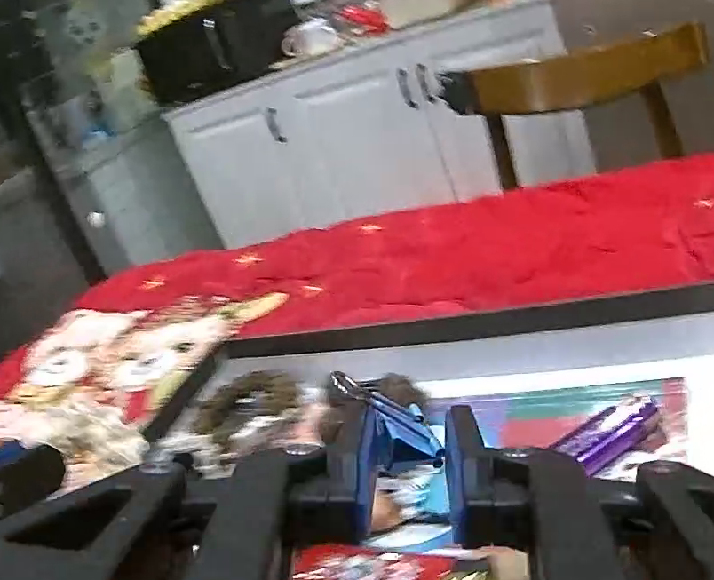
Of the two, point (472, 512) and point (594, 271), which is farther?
point (594, 271)

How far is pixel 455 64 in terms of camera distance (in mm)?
1699

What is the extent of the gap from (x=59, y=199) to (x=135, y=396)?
64.81 inches

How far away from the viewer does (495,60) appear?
1649mm

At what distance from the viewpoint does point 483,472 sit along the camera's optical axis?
0.098 meters

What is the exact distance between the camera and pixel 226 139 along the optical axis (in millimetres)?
2123

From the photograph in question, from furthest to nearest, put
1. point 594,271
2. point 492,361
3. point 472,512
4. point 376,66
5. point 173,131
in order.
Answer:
point 173,131, point 376,66, point 594,271, point 492,361, point 472,512

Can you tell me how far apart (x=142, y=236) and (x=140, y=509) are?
7.578ft

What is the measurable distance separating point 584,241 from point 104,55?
2.132 m

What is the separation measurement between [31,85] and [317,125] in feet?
3.062

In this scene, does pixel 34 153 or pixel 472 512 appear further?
pixel 34 153

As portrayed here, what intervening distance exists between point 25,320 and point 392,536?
1.844 metres

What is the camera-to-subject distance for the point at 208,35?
1934mm

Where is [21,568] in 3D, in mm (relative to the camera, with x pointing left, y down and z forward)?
(37, 30, 61)

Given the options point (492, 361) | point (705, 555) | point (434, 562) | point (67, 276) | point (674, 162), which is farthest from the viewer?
point (67, 276)

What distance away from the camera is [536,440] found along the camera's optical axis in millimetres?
285

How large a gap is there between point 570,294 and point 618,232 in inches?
2.95

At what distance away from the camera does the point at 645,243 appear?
1.317ft

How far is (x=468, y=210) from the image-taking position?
1.799 feet

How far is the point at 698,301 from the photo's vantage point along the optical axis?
280 millimetres

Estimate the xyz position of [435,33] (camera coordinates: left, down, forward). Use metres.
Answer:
(-0.204, -0.689, 1.678)

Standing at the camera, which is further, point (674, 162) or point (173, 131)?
point (173, 131)

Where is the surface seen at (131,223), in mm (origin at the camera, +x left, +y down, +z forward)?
(790, -226, 2216)
